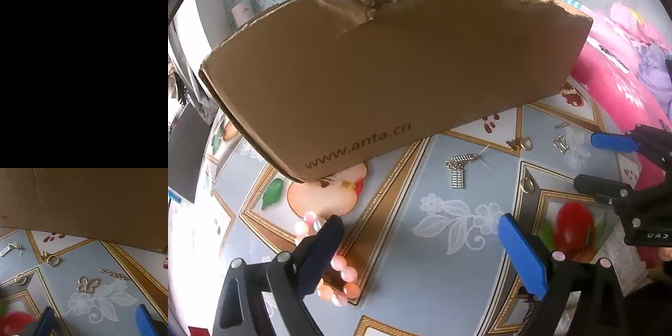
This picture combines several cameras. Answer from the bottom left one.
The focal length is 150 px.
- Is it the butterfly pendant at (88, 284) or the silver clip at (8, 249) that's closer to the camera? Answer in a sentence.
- Of the butterfly pendant at (88, 284) and the silver clip at (8, 249), the camera is closer to the butterfly pendant.
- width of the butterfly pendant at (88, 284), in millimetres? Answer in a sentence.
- The butterfly pendant at (88, 284) is roughly 18 mm across.
